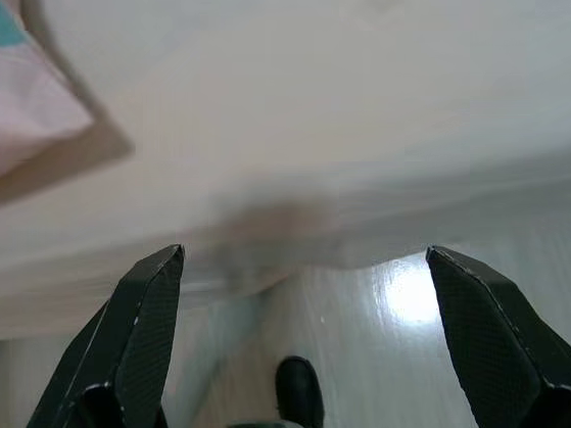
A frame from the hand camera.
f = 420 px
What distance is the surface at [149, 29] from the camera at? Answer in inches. 11.7
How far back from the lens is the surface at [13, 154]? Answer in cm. 22.9
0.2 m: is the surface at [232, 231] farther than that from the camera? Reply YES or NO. YES.
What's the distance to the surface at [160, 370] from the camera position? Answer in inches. 3.5
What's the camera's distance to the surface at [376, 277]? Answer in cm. 64.0
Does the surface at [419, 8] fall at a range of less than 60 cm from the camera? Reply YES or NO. YES.
